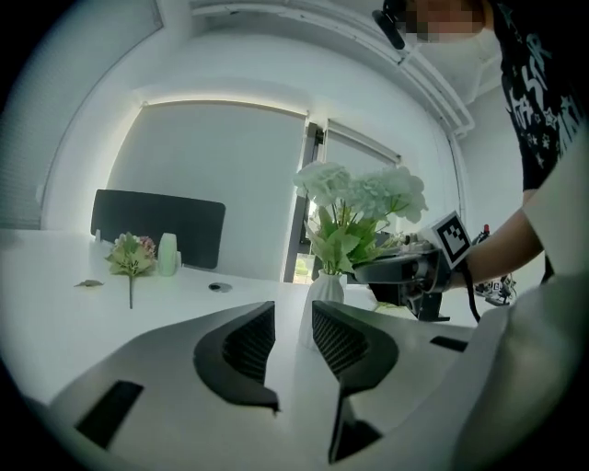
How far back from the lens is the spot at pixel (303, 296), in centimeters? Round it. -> 40
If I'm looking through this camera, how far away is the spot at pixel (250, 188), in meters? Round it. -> 0.64
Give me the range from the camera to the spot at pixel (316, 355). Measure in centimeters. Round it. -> 17
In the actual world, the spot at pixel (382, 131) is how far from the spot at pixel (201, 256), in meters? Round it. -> 1.27
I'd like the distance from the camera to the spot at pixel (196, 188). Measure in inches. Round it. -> 23
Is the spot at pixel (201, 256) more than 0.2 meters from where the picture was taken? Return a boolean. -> True
